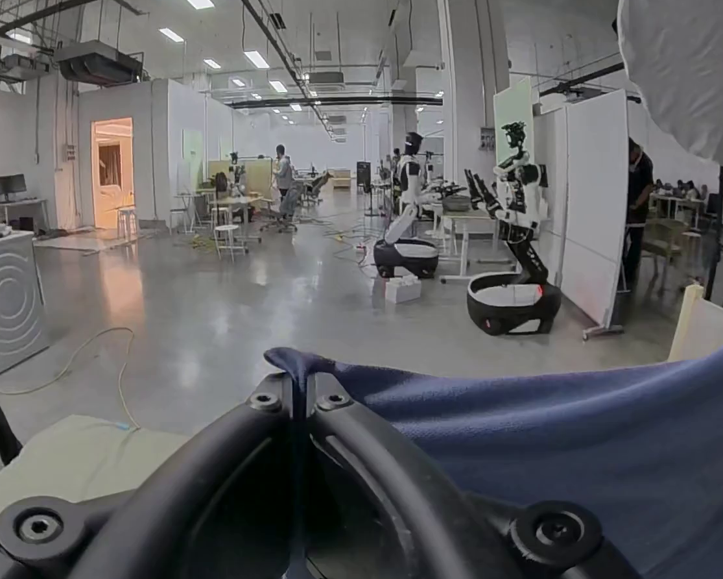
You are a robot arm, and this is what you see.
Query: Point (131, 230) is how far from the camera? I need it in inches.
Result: 220.6 in.
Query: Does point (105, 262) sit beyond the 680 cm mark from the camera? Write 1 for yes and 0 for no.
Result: 0
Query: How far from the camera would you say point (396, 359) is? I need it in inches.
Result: 97.1 in.
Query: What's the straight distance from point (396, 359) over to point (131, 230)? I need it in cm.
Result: 549.0 cm.
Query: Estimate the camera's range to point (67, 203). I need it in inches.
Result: 211.3 in.
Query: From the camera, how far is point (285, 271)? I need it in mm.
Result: 4324 mm.
